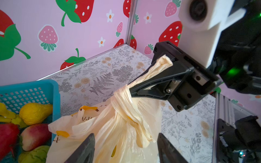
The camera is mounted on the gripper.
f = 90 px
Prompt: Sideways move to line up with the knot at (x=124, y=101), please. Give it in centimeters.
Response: left by 0.2 cm

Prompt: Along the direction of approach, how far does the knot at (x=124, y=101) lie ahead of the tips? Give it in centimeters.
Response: 3.3 cm

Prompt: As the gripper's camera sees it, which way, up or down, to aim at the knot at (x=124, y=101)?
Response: up

